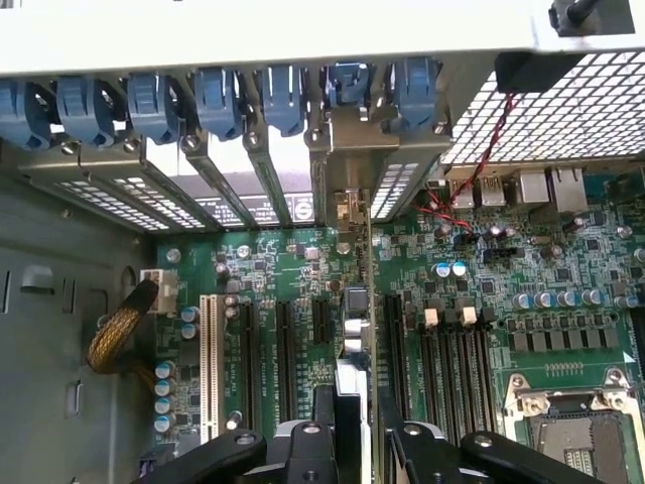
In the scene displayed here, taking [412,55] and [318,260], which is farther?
[318,260]

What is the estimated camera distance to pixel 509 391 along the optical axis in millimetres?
221

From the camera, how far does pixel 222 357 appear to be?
0.221m

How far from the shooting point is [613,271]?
0.233 m

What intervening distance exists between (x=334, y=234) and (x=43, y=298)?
0.147m

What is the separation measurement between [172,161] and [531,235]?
20.5 cm

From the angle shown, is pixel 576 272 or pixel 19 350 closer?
pixel 19 350

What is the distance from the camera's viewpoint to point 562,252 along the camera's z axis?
234mm

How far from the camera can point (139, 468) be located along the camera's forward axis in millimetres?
198

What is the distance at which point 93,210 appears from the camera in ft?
0.573

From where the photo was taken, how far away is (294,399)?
21.9 cm

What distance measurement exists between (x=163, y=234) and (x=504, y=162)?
197 mm

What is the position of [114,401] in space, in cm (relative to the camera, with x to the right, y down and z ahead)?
(-10.3, 7.7, 19.5)

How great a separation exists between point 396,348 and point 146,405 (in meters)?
0.142

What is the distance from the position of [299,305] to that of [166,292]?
0.074 meters

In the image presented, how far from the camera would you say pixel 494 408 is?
21.8 centimetres

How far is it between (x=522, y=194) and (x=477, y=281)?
0.182 feet

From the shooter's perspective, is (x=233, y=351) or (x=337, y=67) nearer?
(x=337, y=67)

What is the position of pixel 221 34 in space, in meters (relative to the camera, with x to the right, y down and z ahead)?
(-0.023, -0.049, 0.091)

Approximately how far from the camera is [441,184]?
0.216 metres

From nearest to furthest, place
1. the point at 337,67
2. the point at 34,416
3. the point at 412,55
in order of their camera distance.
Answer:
the point at 412,55 < the point at 337,67 < the point at 34,416

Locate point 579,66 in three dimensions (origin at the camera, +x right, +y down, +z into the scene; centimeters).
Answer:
(8.4, -5.9, 12.8)

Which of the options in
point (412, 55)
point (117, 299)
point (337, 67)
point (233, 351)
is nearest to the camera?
point (412, 55)
